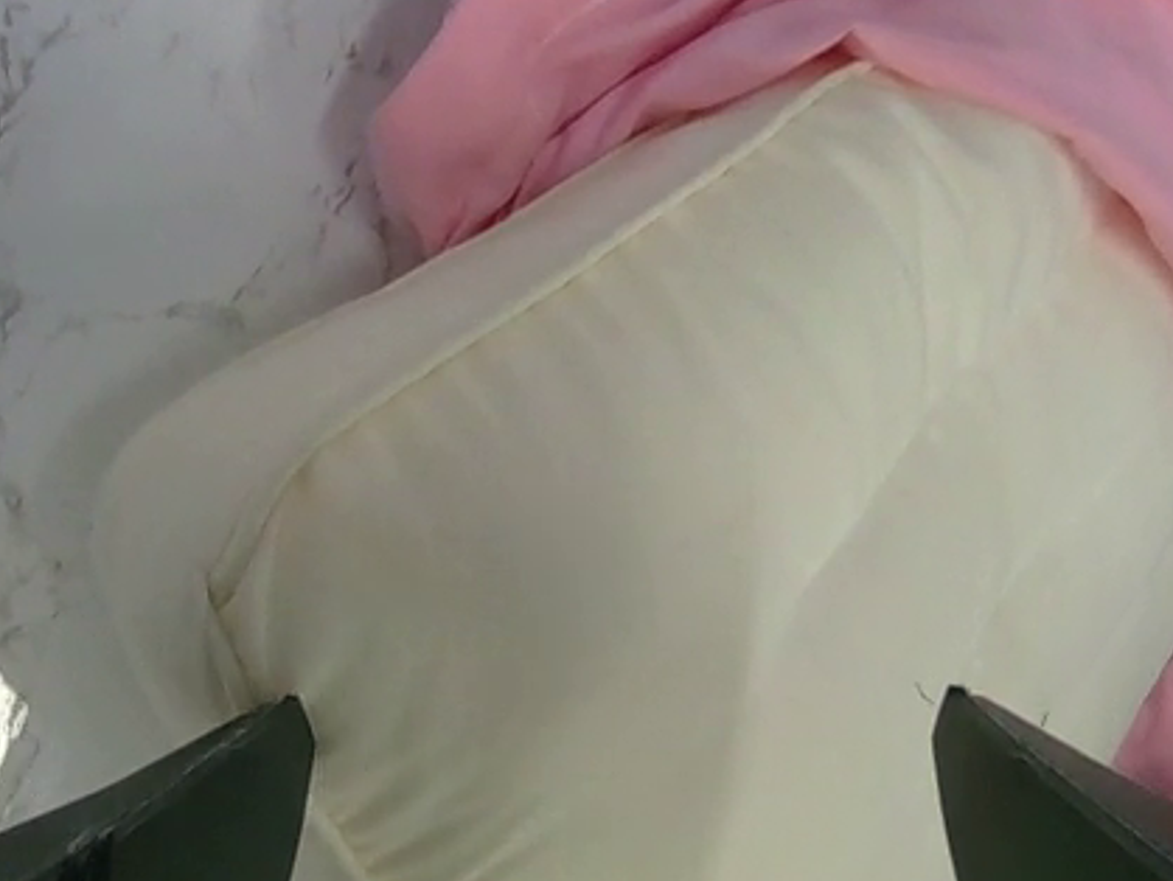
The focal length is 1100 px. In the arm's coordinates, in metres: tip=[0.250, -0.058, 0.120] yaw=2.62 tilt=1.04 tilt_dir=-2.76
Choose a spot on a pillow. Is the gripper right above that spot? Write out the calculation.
Pillow: at (621, 528)
Going straight down, the gripper lands at: (479, 679)
Gap right in the image: about 0.024 m
Gap up in the image: about 0.022 m
Image right, in the arm's axes = (cos(yaw), sin(yaw)) = (cos(2.62), sin(2.62)) = (-0.867, 0.498)
Image up, in the arm's axes = (-sin(yaw), cos(yaw)) = (-0.498, -0.867)
Move = gap right * image right + gap up * image up = 0.024 * (-0.867, 0.498) + 0.022 * (-0.498, -0.867) = (-0.032, -0.007) m
Goal = tip + move = (0.250, -0.058) + (-0.032, -0.007) = (0.218, -0.065) m
Distance to move = sqrt((-0.032)^2 + (-0.007)^2) = 0.033 m
Lined up (within 0.02 m)? 0.033 >= 0.02, so no
